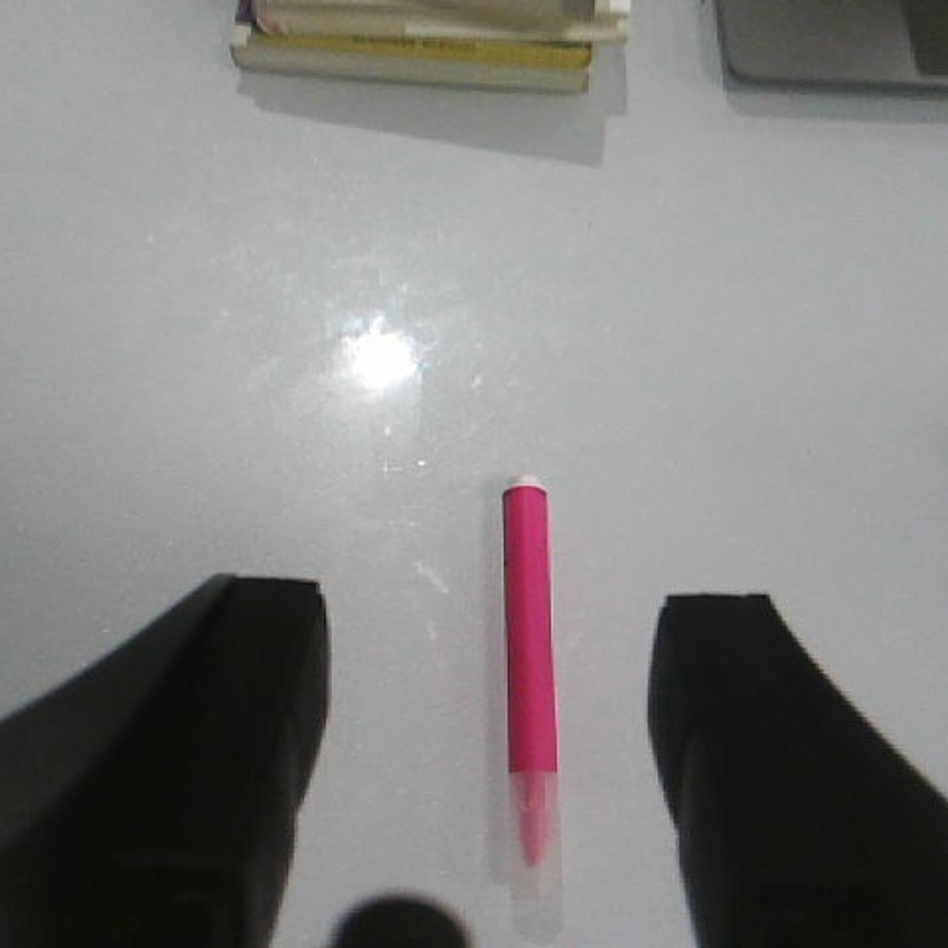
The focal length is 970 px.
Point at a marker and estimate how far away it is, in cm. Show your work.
Pixel: (528, 561)
Edges: (525, 478), (537, 897)
Apparent size = sqrt((537 - 525)^2 + (897 - 478)^2) = 419 px
True size: about 13.1 cm
Distance from the camera = focal length * true size / apparent size = 970 * 13.1 / 419 = 30.3 cm
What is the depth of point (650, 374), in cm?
37.1
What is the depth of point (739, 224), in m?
0.403
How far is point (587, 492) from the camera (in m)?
0.350
